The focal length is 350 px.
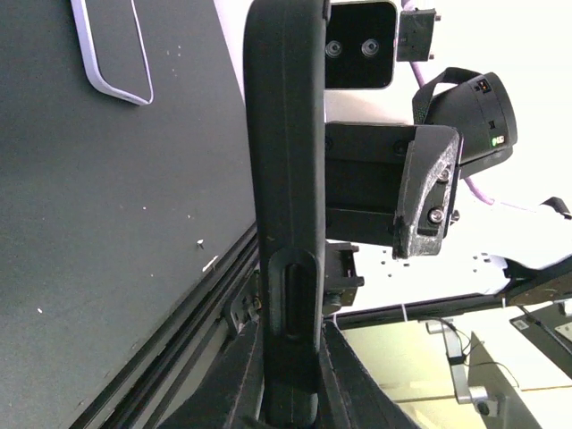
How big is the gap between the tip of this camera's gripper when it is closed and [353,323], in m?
0.77

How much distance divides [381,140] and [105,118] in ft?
0.76

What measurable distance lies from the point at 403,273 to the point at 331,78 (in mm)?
324

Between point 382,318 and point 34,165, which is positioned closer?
point 34,165

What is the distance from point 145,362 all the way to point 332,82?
249 mm

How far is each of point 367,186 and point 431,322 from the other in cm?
72.3

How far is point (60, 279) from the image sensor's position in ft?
0.72

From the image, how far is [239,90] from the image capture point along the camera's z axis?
661 mm

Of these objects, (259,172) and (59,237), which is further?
(59,237)

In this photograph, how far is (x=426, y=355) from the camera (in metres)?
3.17

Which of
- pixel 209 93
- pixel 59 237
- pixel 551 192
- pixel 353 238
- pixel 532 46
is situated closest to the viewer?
pixel 353 238

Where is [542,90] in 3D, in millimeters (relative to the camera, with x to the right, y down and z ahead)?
(473, -234, 642)

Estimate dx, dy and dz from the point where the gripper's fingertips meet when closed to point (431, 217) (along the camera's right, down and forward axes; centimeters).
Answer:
(7.2, -3.3, 8.0)

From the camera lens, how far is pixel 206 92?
51.1cm

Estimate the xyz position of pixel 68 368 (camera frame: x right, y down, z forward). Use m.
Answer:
(-0.133, 0.092, 0.212)

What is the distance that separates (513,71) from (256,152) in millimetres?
758

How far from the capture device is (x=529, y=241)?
1.206 feet

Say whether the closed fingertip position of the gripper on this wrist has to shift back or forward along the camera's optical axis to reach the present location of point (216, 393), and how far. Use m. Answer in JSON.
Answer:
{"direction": "back", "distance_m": 0.038}

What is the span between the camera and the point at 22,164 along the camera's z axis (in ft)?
0.69

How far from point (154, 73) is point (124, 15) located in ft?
0.20

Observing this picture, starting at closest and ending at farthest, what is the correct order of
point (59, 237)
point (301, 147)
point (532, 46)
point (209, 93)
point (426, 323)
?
point (301, 147) < point (59, 237) < point (209, 93) < point (532, 46) < point (426, 323)

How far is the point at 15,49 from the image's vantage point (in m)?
0.22

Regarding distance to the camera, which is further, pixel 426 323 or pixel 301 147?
pixel 426 323

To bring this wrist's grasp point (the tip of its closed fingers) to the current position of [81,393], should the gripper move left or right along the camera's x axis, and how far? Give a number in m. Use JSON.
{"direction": "left", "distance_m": 0.129}

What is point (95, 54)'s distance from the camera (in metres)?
0.28

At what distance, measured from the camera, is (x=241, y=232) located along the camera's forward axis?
52.9 cm

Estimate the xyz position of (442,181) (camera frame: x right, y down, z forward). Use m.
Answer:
(0.078, -0.018, 0.175)
